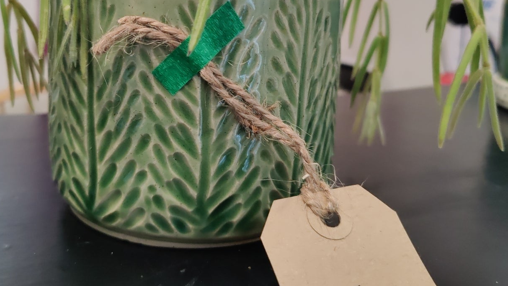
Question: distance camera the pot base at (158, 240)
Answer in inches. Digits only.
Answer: 13.2

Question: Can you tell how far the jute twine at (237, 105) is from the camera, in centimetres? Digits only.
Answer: 30.8

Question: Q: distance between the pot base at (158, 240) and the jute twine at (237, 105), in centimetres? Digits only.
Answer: 7.8

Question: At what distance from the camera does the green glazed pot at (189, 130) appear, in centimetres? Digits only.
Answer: 31.2

